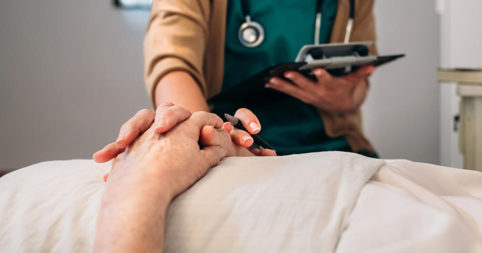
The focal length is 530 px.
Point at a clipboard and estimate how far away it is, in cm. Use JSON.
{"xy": [304, 65], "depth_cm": 73.8}
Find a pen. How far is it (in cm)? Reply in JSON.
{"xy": [240, 126], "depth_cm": 64.2}
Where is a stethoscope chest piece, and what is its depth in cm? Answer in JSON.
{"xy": [251, 33], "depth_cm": 91.6}
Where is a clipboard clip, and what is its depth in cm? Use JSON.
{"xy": [335, 56], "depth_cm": 77.3}
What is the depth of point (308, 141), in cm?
91.4
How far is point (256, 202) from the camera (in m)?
0.437
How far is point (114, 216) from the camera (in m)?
0.426
